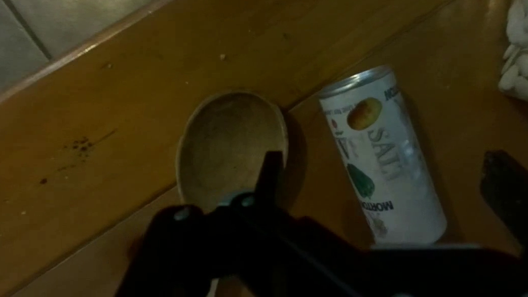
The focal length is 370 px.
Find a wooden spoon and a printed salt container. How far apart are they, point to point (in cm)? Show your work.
Wooden spoon: at (226, 144), depth ≈ 19.1 cm
Printed salt container: at (389, 155), depth ≈ 17.4 cm
Gap across the image ≈ 8.0 cm
Depth gap = 19.1 - 17.4 = 1.7 cm
Distance = √(gap across the image² + depth gap²) = √(8.0² + 1.7²) = 8.2 cm
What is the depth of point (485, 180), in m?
0.159
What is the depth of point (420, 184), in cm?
18.0
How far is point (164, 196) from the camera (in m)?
0.193
